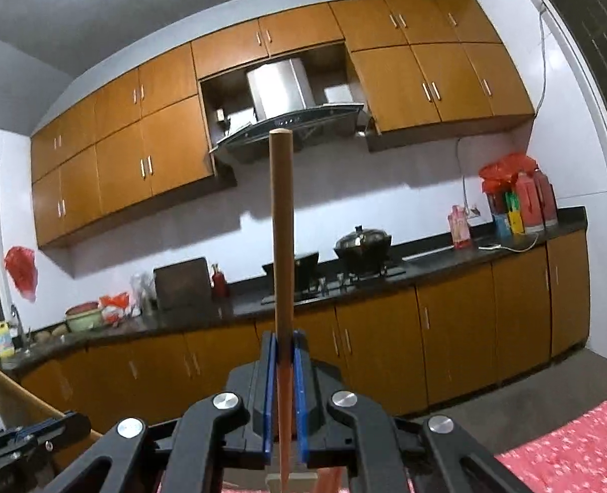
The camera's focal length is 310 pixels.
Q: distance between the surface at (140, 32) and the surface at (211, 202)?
Close to 142.1 cm.
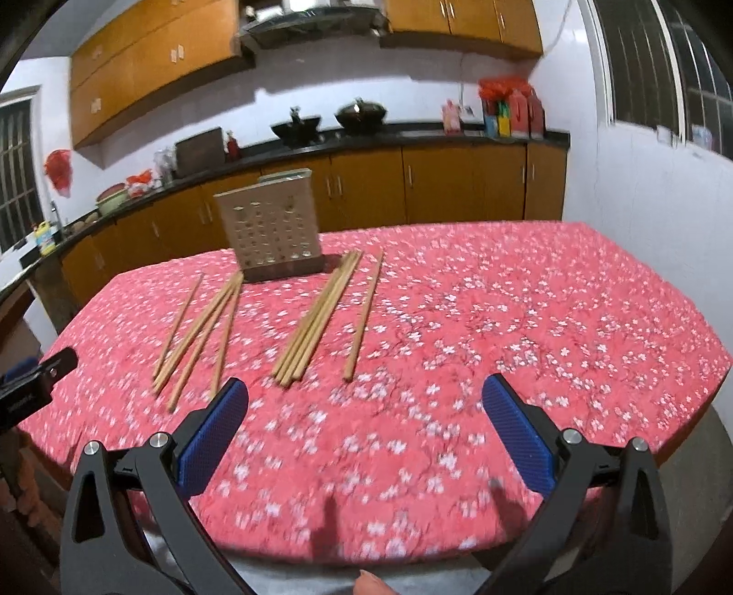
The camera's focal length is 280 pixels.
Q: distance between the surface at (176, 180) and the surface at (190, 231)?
Close to 64.7 cm.
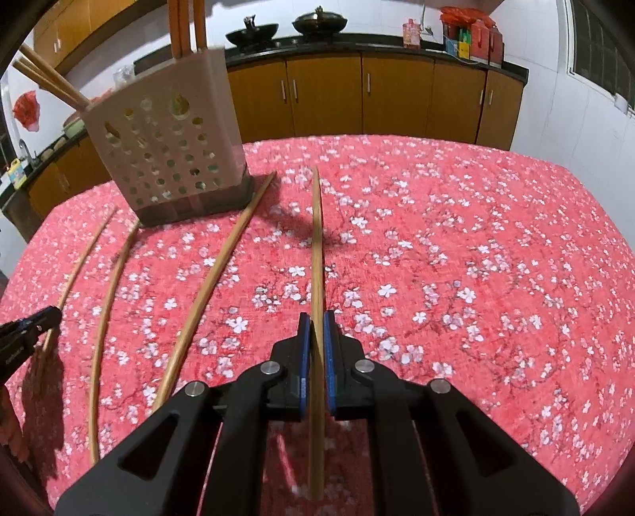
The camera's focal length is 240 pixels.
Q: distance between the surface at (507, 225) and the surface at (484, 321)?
Close to 11.5 cm.
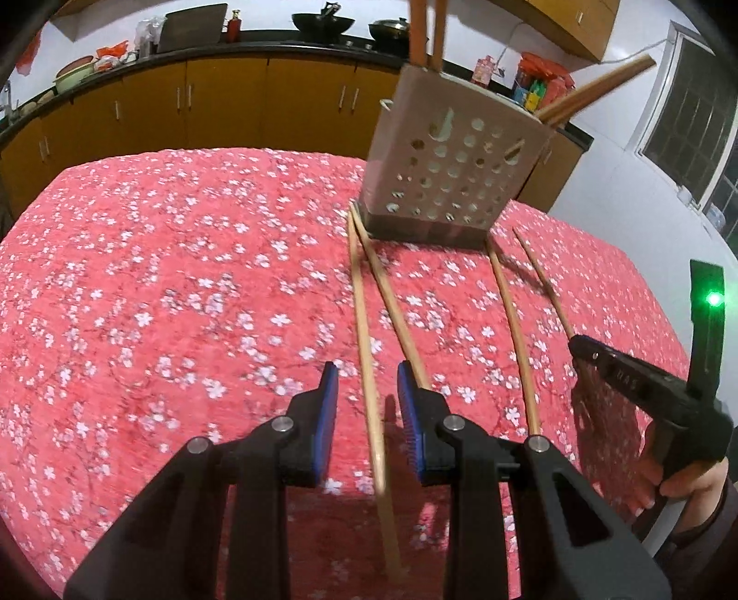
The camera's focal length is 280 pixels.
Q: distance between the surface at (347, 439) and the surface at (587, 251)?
Close to 49.3 cm.
